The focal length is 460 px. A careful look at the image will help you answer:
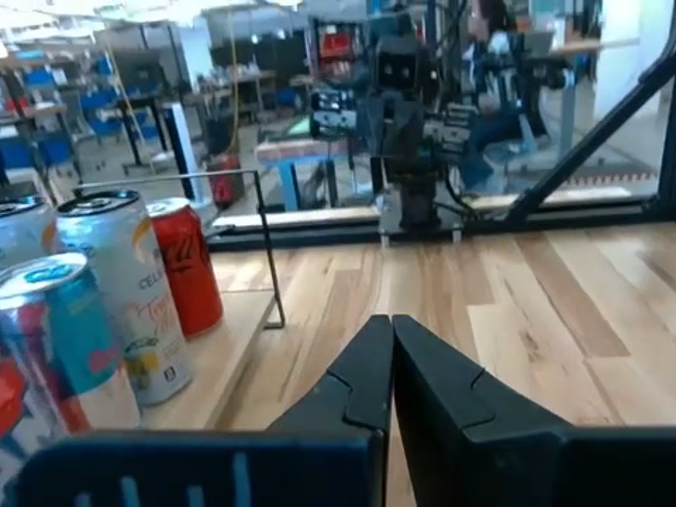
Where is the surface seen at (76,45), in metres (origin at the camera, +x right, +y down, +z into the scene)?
(-2.270, -1.806, 4.010)

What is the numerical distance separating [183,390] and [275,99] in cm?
416.5

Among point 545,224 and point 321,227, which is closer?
point 545,224

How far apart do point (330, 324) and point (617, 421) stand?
0.29 m

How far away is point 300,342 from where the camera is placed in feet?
1.59

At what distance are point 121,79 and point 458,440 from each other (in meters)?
4.78

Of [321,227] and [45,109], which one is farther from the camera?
[45,109]

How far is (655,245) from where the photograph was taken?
1.897 ft

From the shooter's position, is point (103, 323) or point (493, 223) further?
point (493, 223)

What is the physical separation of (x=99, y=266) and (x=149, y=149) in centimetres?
447.6

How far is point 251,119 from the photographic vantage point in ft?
13.99

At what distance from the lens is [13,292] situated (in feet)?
0.79

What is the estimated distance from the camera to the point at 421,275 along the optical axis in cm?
59.1

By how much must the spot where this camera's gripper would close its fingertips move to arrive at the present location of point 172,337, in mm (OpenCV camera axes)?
(-137, 43, 235)

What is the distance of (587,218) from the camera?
65.9 centimetres

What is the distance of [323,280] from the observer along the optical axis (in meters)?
0.61

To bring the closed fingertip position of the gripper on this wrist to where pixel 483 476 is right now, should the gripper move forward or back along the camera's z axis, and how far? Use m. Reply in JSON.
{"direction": "back", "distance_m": 0.058}

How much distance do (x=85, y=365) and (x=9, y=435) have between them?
71 mm

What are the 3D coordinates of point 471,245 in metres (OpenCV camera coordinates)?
(0.193, -0.011, 0.656)

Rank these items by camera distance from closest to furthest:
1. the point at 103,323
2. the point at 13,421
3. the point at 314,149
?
1. the point at 13,421
2. the point at 103,323
3. the point at 314,149

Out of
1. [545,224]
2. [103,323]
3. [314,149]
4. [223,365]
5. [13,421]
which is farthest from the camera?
[314,149]

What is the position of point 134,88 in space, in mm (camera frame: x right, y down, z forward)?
(-1834, -1493, 4157)

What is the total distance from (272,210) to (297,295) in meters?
1.72

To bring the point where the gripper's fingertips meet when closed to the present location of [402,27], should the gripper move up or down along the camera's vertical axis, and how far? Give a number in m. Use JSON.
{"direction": "up", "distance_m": 0.277}

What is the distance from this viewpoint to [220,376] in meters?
0.38

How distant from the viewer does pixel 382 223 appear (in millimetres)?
717

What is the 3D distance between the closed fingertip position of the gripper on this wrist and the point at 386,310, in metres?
0.42
